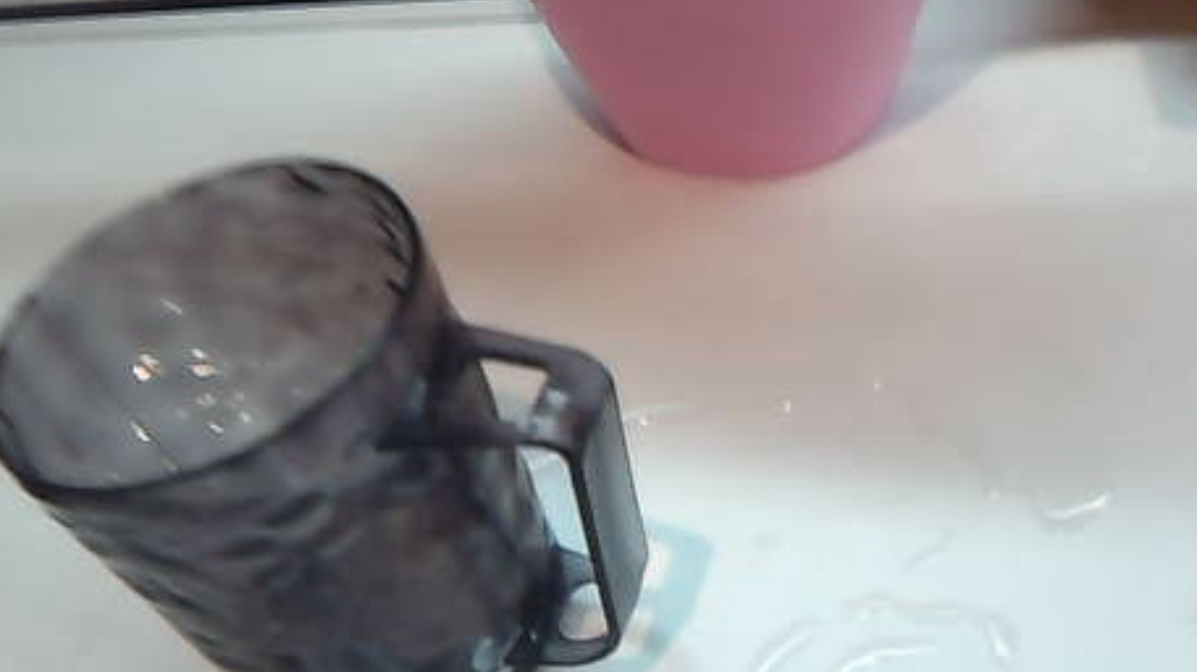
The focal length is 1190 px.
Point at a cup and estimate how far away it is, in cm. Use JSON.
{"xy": [271, 479], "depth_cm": 17.8}
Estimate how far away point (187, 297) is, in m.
0.231
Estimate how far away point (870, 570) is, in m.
0.242
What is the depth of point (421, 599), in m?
0.211
